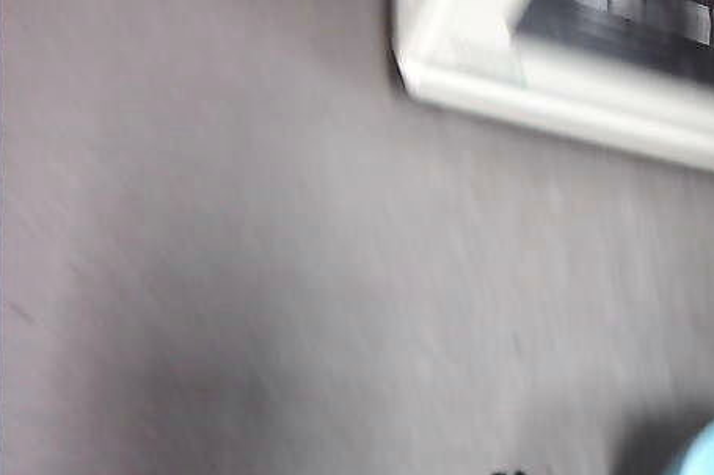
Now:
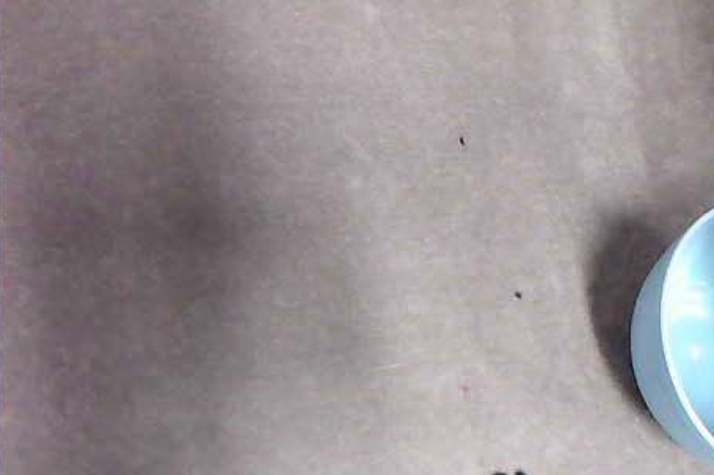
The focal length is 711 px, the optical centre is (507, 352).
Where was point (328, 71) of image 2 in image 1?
[417, 274]
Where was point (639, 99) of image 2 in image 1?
[668, 324]
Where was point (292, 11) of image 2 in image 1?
[397, 228]
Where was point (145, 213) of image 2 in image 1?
[254, 367]
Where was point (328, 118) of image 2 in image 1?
[411, 310]
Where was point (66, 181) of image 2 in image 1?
[199, 334]
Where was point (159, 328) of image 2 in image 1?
[245, 461]
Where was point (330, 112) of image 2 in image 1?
[413, 305]
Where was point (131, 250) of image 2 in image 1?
[237, 394]
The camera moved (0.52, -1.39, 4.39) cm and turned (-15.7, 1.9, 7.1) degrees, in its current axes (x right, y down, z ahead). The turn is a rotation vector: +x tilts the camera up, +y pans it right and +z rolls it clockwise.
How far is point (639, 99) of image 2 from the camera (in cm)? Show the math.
Match in image 1: (668, 324)
Lens distortion: small
Without the rotation = (668, 324) rotated by (15.7, -1.9, -7.1) degrees = (634, 103)
Disparity in x = 634 - 639 = -5 px, too small to triangulate
Estimated depth ≈ 36.1 cm
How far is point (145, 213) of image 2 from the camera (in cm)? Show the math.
Match in image 1: (254, 367)
Lens distortion: small
Without the rotation = (254, 367) rotated by (15.7, -1.9, -7.1) degrees = (211, 202)
Disparity in x = 211 - 145 = 66 px
Pixels from centre = 211 - 507 = -296 px
Depth = (focal length · move right - pixels from centre · move ahead) / disparity = (711 · 0.52 - (-296) · 4.39) / 66 = (369.72 - (-1299.44)) / 66 = 1669.16 / 66 = 25.3 cm
